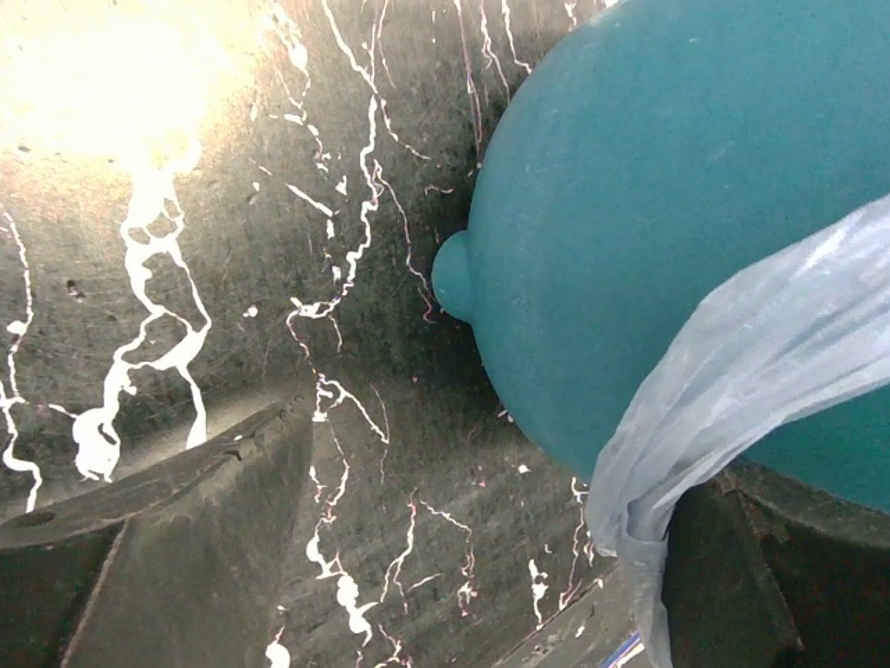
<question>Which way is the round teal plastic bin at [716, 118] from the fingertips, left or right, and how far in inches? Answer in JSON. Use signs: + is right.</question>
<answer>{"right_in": 2.2}</answer>
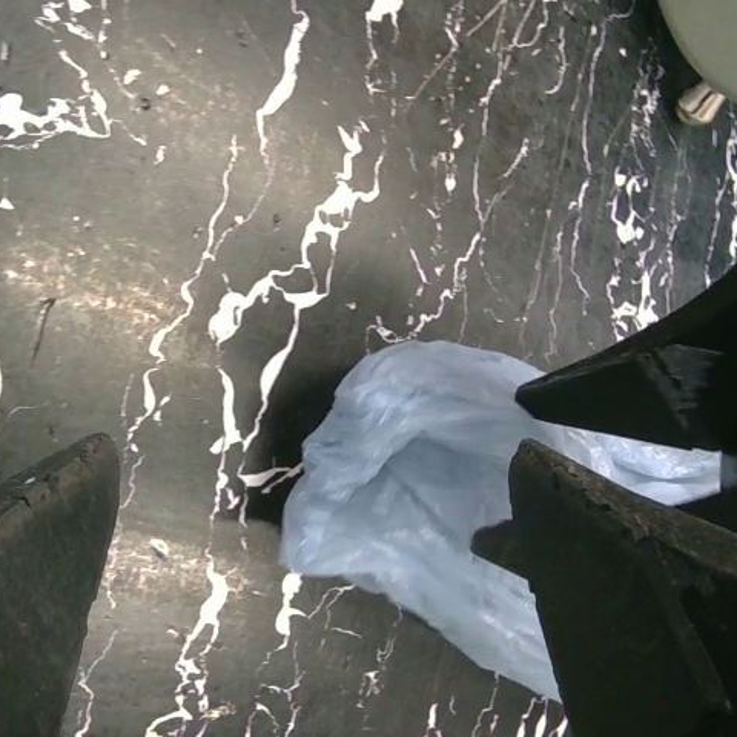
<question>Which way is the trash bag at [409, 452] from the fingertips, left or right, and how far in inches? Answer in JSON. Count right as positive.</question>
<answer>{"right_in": 1.4}</answer>
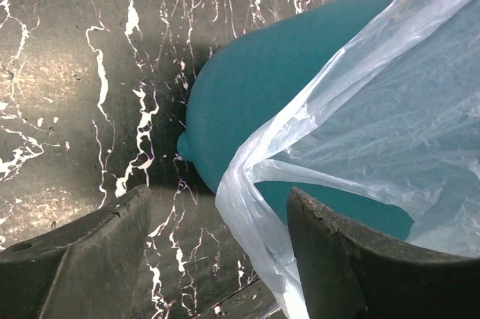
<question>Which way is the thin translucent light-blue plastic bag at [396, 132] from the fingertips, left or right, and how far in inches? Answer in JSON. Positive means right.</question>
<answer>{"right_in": 3.7}</answer>
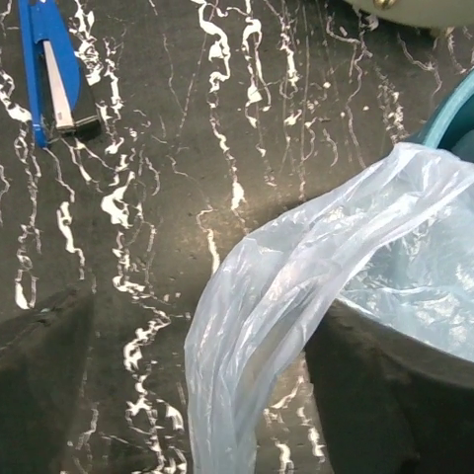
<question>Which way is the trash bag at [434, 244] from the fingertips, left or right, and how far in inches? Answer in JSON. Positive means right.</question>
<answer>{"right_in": 3.3}</answer>
